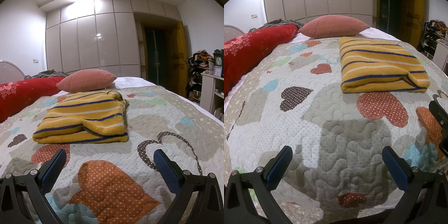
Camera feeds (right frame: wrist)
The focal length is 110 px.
[INFO] distance camera to the quilted bedspread at pixel (321, 120): 0.16 meters
[INFO] depth reading for the pink pillow at pixel (333, 26): 0.46 meters
[INFO] the spot at pixel (308, 58) z-depth: 0.33 meters
[INFO] depth difference (the spot at pixel (370, 34) farther than the spot at pixel (344, 128)): 0.46 meters
